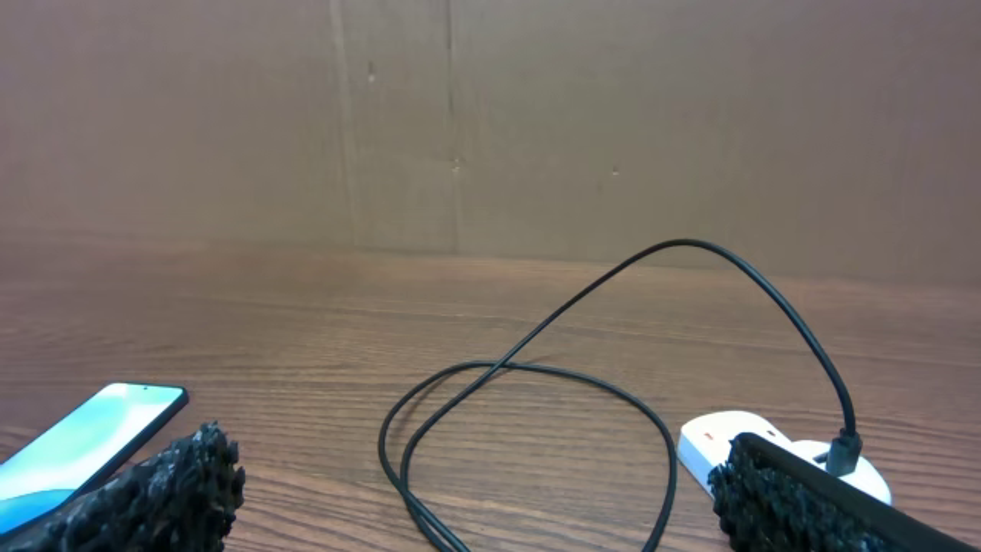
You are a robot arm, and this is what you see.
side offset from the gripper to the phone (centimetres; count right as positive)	-28.7
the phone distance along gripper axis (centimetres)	17.9
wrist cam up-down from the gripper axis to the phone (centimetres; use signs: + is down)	18.5
